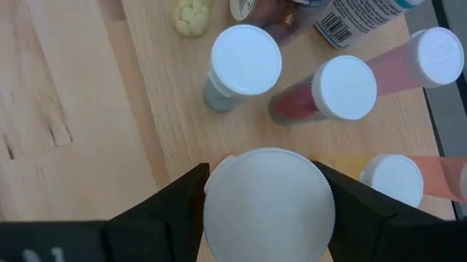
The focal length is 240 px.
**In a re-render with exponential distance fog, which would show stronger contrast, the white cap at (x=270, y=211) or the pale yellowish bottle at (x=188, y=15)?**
The white cap.

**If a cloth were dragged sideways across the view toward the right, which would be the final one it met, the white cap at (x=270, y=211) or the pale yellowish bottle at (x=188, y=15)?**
The white cap.

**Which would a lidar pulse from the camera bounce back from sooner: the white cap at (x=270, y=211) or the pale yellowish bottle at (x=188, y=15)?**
The white cap.

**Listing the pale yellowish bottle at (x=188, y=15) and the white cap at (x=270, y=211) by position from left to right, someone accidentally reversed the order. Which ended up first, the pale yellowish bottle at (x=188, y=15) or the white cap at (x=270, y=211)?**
The white cap.

